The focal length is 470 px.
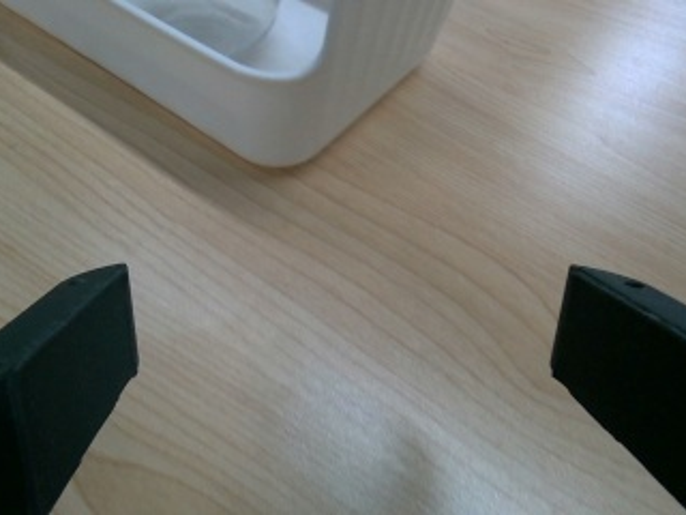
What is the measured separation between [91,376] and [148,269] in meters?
0.087

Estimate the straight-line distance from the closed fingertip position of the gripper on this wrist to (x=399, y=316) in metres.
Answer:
0.051

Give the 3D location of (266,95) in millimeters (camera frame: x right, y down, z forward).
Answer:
(-24, -50, 142)

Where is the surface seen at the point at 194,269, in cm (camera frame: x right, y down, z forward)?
(-5.1, 0.4, 15.6)

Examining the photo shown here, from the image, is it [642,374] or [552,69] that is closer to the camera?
[642,374]

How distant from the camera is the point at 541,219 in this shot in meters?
0.191

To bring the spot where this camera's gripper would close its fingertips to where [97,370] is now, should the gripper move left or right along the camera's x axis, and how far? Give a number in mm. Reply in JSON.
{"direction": "left", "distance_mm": 39}

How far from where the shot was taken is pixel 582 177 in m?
0.209

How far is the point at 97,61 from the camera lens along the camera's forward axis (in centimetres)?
19.4

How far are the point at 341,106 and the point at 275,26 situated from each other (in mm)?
101

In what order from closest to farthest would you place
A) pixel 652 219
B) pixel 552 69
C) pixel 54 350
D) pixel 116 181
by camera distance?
pixel 54 350 → pixel 116 181 → pixel 652 219 → pixel 552 69

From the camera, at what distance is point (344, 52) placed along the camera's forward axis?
5.81 inches

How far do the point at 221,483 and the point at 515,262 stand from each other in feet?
0.410

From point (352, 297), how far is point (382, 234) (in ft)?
0.098

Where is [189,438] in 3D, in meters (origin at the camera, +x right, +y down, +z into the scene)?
(-0.043, 0.051, 0.126)

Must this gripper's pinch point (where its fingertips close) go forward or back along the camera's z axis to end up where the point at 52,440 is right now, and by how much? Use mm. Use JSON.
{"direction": "back", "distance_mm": 51}

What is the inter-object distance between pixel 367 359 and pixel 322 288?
0.093ft

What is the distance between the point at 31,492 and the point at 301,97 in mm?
124

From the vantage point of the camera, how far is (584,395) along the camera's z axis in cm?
9.0

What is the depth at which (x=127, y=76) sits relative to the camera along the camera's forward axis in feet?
0.610

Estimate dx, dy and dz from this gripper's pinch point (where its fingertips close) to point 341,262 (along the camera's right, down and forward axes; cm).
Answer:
(0.1, -0.5, 5.4)

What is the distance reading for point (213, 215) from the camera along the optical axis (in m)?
0.170

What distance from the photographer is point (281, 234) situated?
16.9 centimetres

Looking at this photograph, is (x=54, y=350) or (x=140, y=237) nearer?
(x=54, y=350)

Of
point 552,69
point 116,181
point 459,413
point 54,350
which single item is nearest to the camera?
point 54,350

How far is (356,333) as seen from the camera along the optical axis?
0.499 feet

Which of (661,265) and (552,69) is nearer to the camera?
(661,265)
